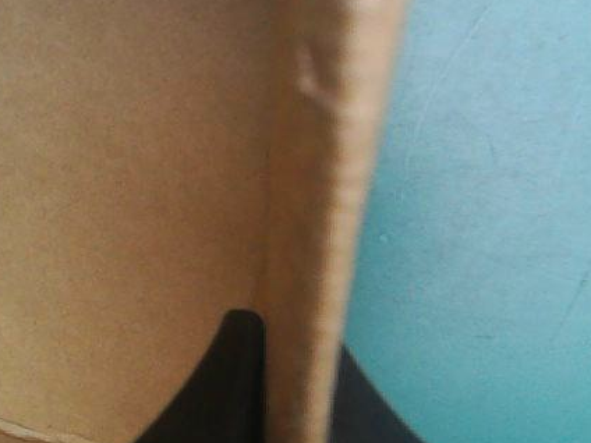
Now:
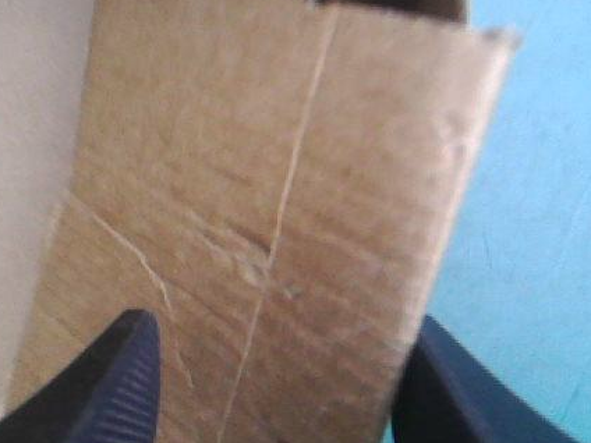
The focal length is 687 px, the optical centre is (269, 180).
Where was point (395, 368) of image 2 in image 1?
moved
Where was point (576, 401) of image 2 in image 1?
[582, 289]
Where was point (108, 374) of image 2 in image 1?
on the gripper
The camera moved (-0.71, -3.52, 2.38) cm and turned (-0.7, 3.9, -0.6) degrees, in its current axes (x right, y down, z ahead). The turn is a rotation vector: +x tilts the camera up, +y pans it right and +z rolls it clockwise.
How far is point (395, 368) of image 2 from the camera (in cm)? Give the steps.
Match in image 1: it moved, so can't triangulate
Estimated depth: about 10.8 cm
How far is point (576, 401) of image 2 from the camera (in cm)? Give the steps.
Match in image 1: (582, 289)
Lens distortion: small
With the camera's turn undone = (582, 289) rotated by (0.7, -3.9, 0.6) degrees = (526, 280)
Parallax in y = 280 - 401 = -121 px
Pixels from centre = 280 - 180 = 100 px
Depth = (focal length * move down - pixels from centre * move ahead) / parallax = (687 * (-3.52) - 100 * 2.38) / (-121) = (-2418.24 - 238) / (-121) = -2656.24 / (-121) = 22.0 cm
